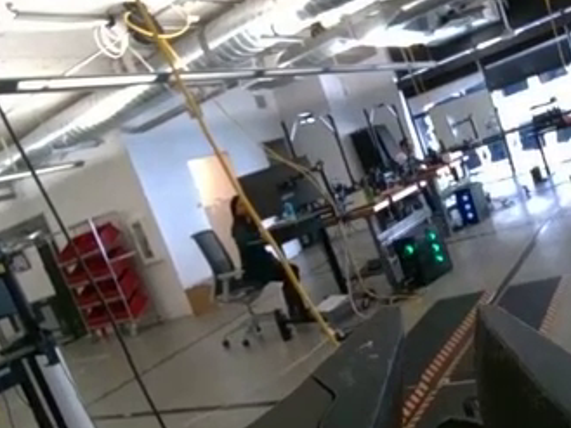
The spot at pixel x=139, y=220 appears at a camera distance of 6.15 metres.
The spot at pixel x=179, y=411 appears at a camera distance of 3.89 metres.
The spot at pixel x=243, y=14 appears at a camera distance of 4.95 metres.
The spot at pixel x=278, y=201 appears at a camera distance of 4.49 metres.
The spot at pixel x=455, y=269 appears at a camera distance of 4.53 metres.
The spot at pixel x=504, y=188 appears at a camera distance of 5.25 metres.
